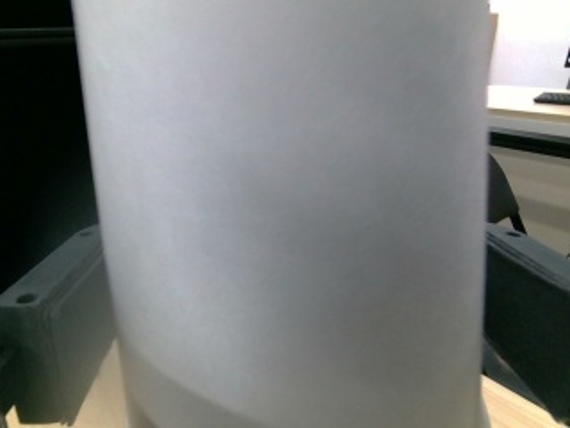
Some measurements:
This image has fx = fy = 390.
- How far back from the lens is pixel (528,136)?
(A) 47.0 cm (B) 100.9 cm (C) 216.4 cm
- (B) 100.9 cm
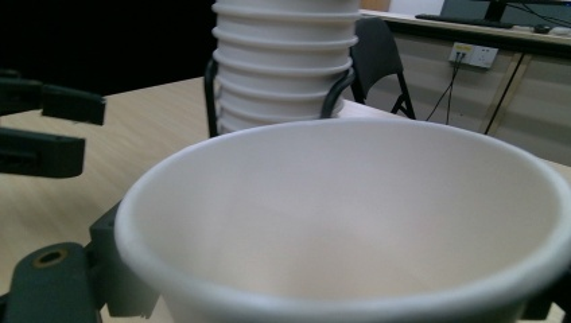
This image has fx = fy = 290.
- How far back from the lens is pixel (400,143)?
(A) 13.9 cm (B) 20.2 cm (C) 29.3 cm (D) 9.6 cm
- (D) 9.6 cm
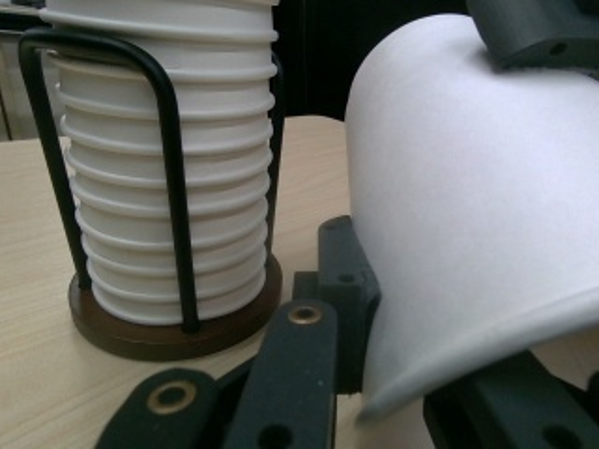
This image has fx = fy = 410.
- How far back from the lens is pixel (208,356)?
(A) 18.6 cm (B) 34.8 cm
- (A) 18.6 cm
